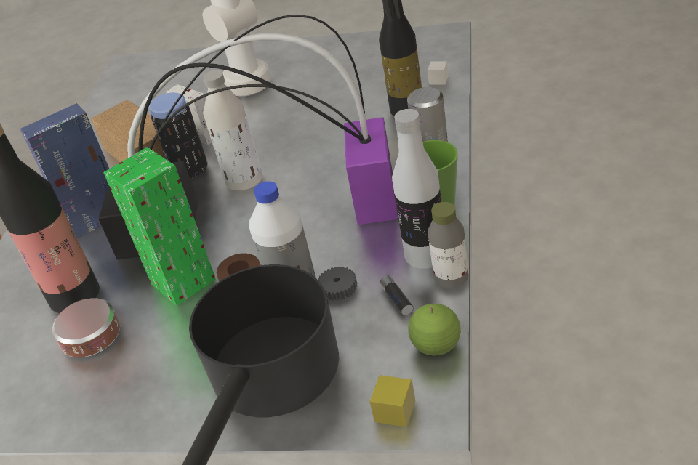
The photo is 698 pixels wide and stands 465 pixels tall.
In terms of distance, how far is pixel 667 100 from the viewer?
254.8cm

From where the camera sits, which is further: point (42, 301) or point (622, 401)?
point (622, 401)

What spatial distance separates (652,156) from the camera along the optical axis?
7.752 feet

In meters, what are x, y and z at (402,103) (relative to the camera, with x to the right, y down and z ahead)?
(0.090, -0.218, 1.465)

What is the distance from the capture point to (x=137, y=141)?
143.7 cm

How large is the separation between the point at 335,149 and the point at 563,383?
768 millimetres

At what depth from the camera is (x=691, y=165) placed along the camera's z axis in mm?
2309

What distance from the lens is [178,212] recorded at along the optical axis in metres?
1.150

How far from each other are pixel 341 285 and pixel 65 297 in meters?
0.392

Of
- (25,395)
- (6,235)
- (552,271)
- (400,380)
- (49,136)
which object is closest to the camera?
(400,380)

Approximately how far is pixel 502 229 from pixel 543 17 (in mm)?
1133

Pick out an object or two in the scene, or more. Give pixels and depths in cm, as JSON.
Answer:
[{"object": "gear", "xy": [338, 282], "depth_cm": 117.7}, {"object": "battery", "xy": [396, 295], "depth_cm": 113.7}]

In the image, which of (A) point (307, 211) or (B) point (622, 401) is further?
(B) point (622, 401)

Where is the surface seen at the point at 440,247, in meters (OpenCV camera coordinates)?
(0.118, 0.019, 1.111)

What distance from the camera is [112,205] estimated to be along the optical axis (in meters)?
1.278

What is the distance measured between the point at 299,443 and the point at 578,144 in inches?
66.44

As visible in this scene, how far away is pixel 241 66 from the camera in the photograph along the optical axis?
1602mm

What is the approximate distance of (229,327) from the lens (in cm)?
113.5
